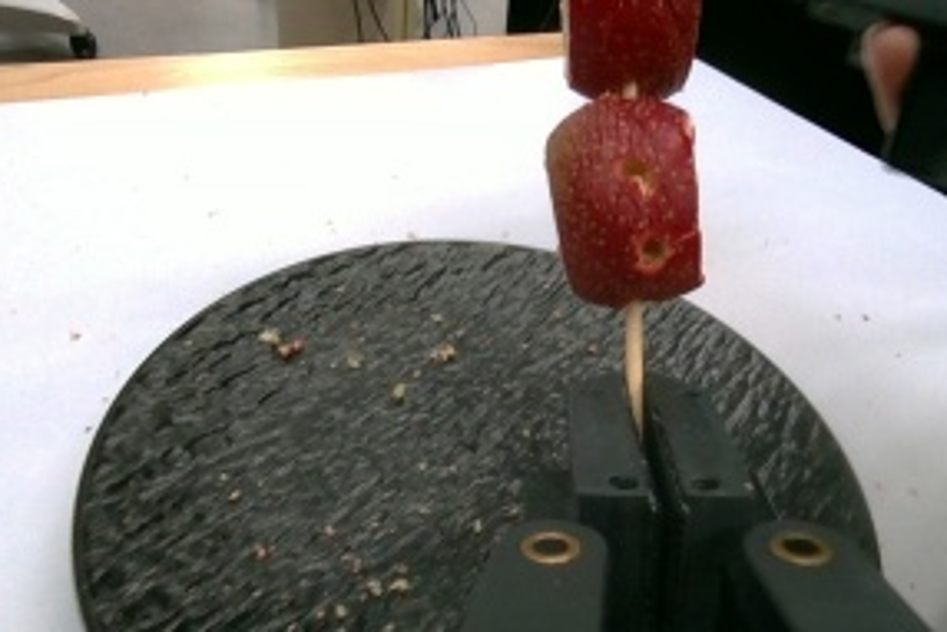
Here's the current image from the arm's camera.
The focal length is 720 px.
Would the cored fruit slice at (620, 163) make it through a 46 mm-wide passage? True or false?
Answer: True.
